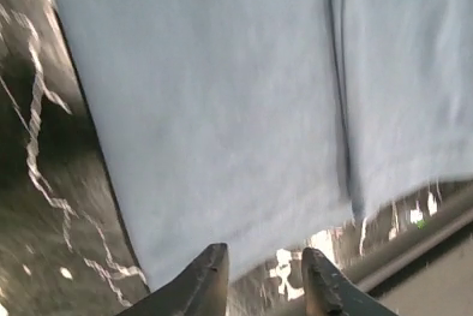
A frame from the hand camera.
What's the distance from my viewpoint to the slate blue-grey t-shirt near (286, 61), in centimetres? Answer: About 21.3 cm from the camera.
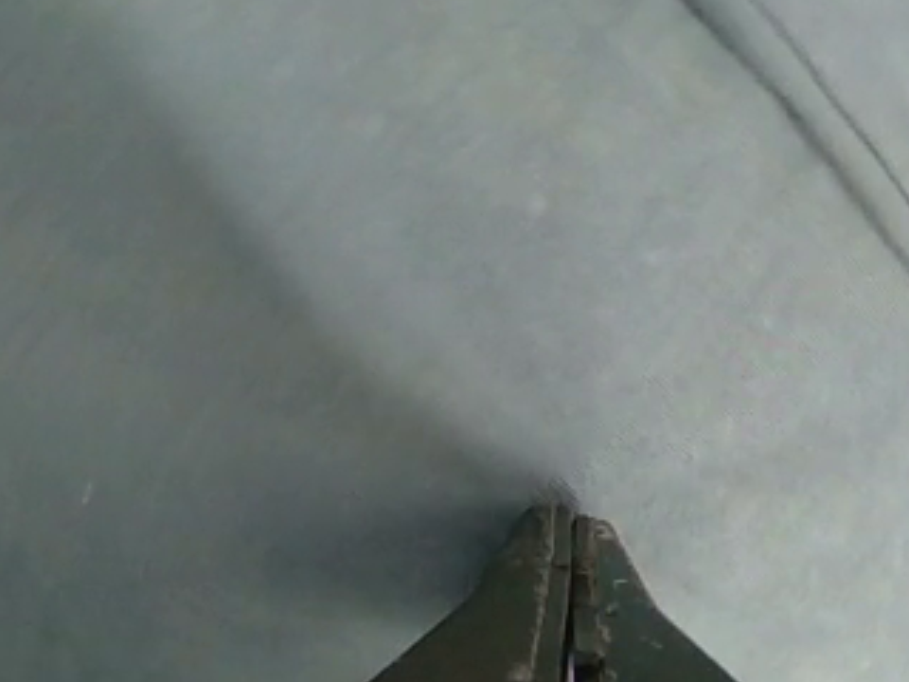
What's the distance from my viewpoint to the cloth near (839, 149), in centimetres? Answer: About 16.8 cm from the camera.
